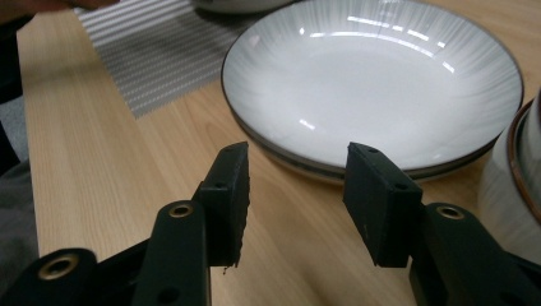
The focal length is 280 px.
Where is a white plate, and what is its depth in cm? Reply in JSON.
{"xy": [382, 74], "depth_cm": 20.8}
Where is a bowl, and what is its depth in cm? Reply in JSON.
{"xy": [509, 212], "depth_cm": 9.5}
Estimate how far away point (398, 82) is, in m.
0.201
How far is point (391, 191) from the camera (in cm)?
7.1
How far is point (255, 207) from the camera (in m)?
0.164
